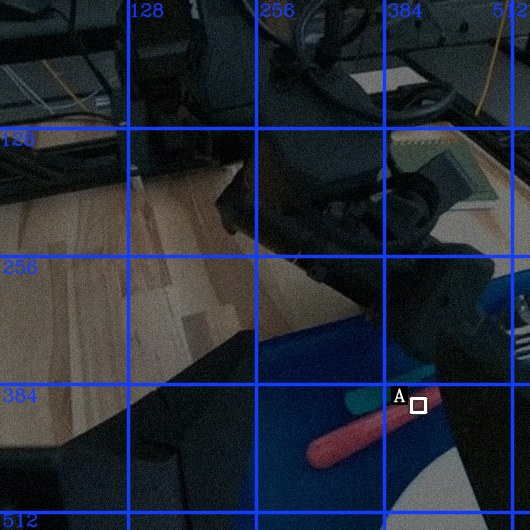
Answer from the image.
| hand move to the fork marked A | 63mm right, 146mm down, 175mm forward. |
